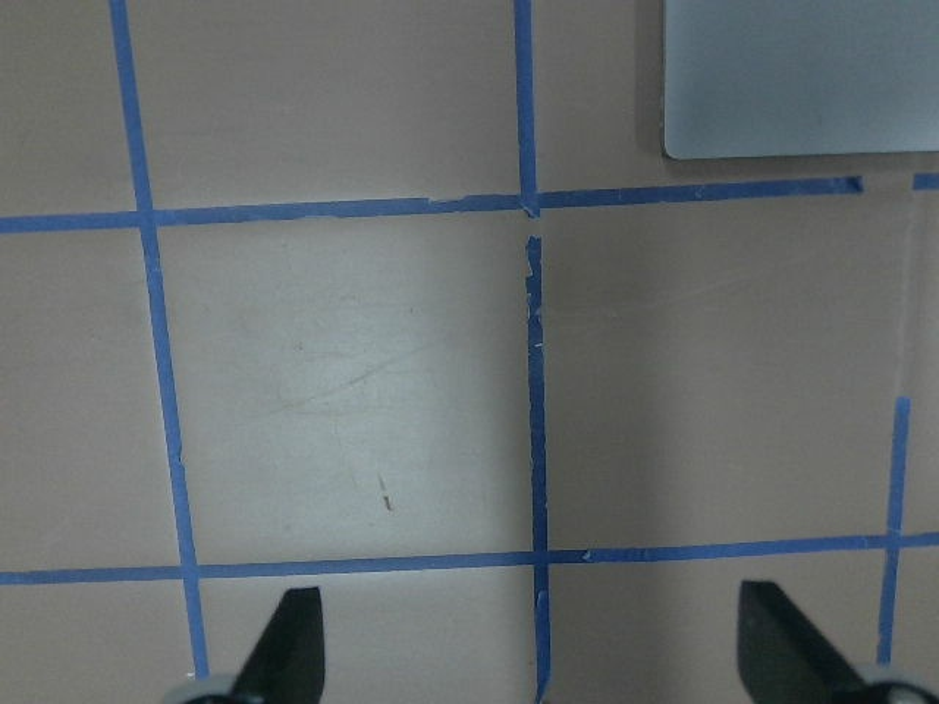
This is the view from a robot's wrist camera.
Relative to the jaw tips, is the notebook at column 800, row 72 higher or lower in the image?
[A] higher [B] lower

A

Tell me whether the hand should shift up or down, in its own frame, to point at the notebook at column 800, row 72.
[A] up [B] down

A

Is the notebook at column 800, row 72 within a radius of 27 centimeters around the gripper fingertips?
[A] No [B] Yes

A

